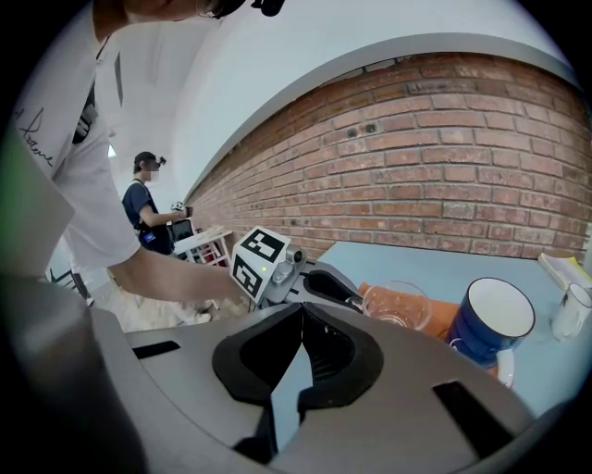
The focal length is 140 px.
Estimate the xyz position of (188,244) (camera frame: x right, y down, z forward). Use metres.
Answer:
(-1.211, 0.094, 1.246)

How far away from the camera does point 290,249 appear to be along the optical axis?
20.4cm

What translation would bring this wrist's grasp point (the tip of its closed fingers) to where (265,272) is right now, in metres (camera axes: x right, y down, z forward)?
(-0.035, -0.011, 0.049)

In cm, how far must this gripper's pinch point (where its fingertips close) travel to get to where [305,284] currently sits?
8.5

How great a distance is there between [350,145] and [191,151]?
1.779 meters

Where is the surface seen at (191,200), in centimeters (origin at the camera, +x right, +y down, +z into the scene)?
(-231.3, -74.0, 241.7)

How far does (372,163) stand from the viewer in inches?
16.95

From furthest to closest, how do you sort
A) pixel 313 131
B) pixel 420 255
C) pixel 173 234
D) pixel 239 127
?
pixel 173 234 > pixel 239 127 > pixel 313 131 > pixel 420 255

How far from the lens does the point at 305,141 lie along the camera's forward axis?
550 mm

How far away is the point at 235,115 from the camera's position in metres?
0.572

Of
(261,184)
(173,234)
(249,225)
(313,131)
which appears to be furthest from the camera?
(173,234)

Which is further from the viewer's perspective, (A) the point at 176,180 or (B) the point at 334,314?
(A) the point at 176,180

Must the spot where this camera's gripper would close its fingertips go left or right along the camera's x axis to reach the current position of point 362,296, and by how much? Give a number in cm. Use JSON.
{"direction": "right", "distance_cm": 9.2}

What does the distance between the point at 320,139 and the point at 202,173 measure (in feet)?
4.387

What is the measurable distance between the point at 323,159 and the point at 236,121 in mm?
531

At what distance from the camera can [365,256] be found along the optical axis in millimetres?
463

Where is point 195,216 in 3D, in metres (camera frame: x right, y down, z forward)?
(-2.276, -0.424, 2.552)

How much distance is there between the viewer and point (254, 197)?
0.931m

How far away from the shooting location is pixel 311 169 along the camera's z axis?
591 mm

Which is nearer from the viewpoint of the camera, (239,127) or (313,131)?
(313,131)

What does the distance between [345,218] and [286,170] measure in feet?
1.267

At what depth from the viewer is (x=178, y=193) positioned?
104.46 inches

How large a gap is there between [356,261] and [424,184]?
34.0 centimetres

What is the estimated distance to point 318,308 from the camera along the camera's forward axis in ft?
0.317

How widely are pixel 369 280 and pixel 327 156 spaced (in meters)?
0.479

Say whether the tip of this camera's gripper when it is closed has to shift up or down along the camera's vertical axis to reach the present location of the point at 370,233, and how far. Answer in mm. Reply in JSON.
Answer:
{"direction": "up", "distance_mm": 62}

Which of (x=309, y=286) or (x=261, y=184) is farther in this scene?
(x=261, y=184)
